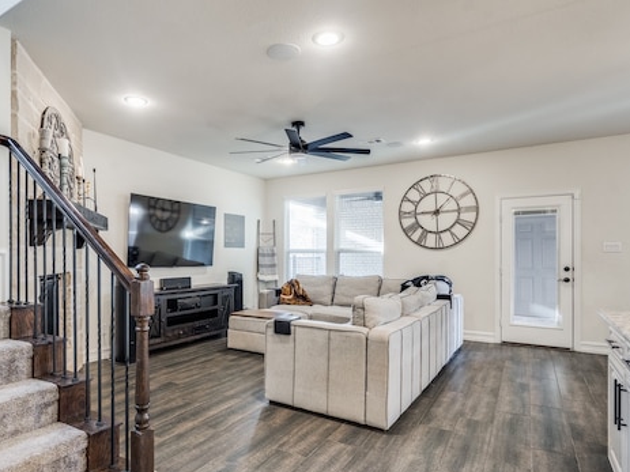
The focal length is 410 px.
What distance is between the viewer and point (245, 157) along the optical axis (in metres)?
5.89

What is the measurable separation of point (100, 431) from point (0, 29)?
99.5 inches

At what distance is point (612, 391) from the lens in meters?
2.28

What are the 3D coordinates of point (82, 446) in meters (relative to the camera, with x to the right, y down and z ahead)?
(-1.06, 0.96, 1.73)

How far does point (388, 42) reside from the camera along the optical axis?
287cm

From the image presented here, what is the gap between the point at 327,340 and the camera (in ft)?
9.97

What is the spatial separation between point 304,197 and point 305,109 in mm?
3284

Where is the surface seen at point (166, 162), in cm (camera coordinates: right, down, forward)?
(-209, -103, 558)

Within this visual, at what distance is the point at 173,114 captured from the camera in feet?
13.6

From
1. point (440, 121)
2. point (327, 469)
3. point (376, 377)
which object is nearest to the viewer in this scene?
point (327, 469)

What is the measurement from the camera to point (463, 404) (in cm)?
345

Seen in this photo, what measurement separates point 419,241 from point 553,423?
3420 mm

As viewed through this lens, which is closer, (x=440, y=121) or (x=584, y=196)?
(x=440, y=121)

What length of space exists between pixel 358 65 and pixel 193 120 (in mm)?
1965

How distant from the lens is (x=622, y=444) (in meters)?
2.13

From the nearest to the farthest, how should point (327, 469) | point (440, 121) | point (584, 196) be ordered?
point (327, 469)
point (440, 121)
point (584, 196)

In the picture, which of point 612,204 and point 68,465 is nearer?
point 68,465

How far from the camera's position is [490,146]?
5.67 metres

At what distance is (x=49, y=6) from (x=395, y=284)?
16.1ft

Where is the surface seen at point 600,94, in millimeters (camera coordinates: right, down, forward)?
(2504, -1250, 3991)

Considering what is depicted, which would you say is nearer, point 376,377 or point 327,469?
point 327,469

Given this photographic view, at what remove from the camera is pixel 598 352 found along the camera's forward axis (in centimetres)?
536

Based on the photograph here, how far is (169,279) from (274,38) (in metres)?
3.48
